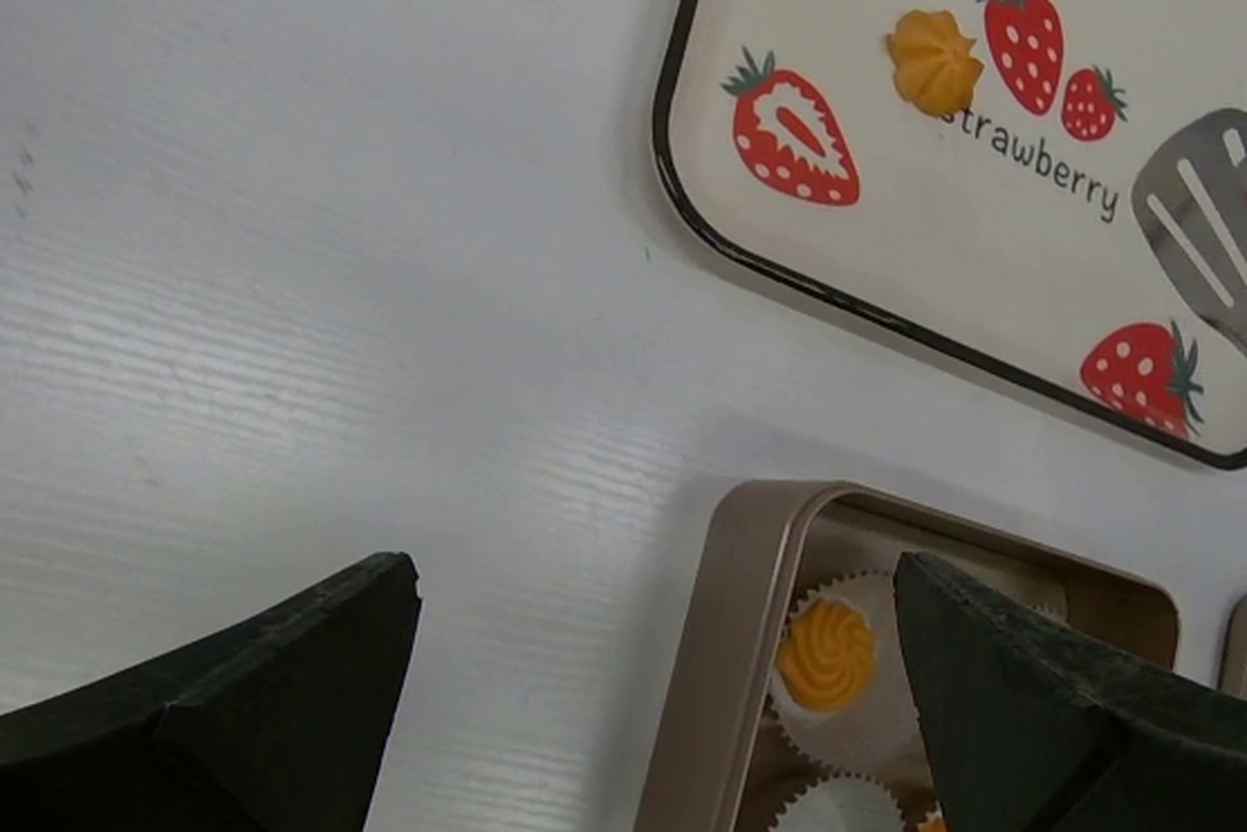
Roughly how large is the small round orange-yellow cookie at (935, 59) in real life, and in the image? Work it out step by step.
Real span ≈ 4.1 cm
Endpoints: (927, 12), (945, 114)
Apparent span = √((945 − 927)² + (114 − 12)²) = 104 px
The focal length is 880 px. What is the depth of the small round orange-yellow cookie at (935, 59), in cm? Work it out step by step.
Depth = focal length × real span ÷ apparent span = 880 × 4.1 ÷ 104 = 34.7 cm
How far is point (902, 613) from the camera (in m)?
0.15
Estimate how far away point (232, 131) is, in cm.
25.3
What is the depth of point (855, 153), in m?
0.34
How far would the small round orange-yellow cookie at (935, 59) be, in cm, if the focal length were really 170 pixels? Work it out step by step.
Depth = focal length × real span ÷ apparent span = 170 × 4.1 ÷ 104 = 6.7 cm
